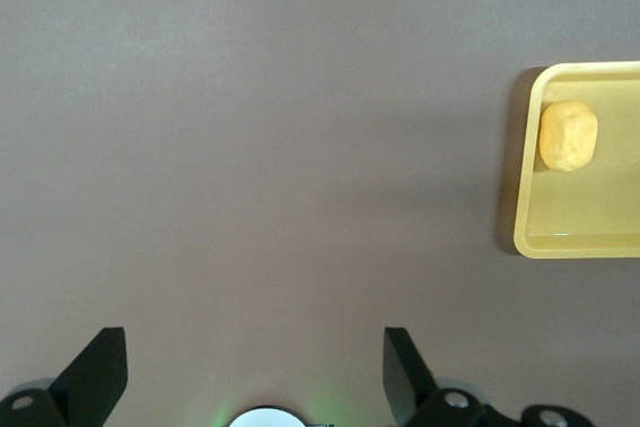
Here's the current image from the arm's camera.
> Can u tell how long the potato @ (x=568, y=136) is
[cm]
About 8.9 centimeters.
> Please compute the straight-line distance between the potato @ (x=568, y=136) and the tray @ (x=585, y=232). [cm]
About 16.9 centimeters.
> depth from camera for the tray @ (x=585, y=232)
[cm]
About 62.2 centimeters.
